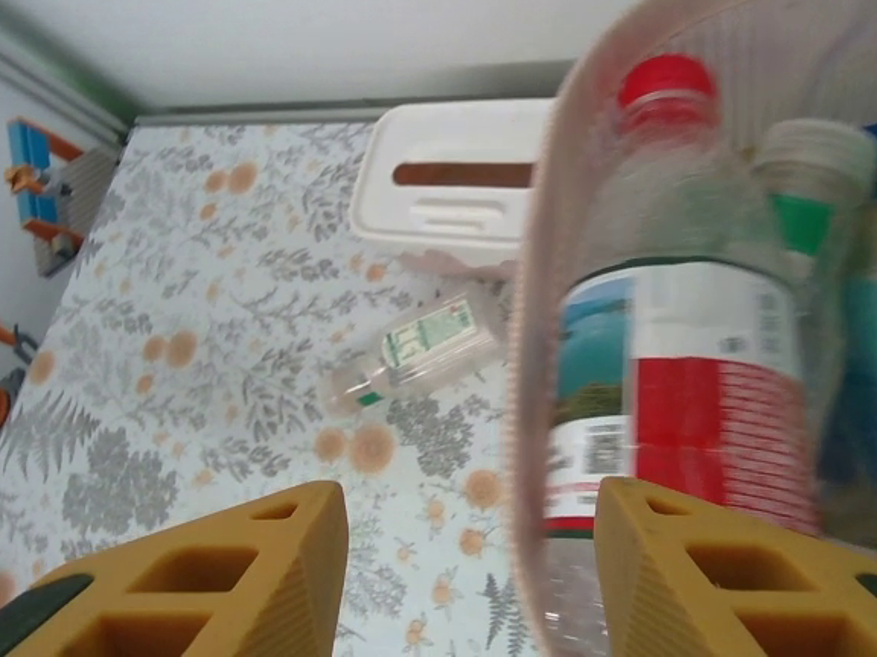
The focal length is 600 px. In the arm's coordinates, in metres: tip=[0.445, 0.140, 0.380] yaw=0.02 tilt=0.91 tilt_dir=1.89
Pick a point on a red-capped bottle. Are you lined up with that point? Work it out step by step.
Red-capped bottle: pixel (672, 307)
Spot straight below the gripper: (554, 519)
Error right in the picture ≈ 0.033 m
Error up in the picture ≈ 0.046 m
Picture right, in the arm's axes = (cos(yaw), sin(yaw)) = (cos(0.02), sin(0.02)) = (1.000, 0.020)
Picture up, in the arm's axes = (-sin(yaw), cos(yaw)) = (-0.020, 1.000)
Move = error right × picture right + error up × picture up = 0.033 × (1.000, 0.020) + 0.046 × (-0.020, 1.000) = (0.032, 0.047) m
New position = tip + move = (0.445, 0.140) + (0.032, 0.047) = (0.477, 0.187) m
Distance to move = √(0.032² + 0.047²) = 0.057 m
Lined up (within 0.02 m)? 0.057 ≥ 0.02, so no
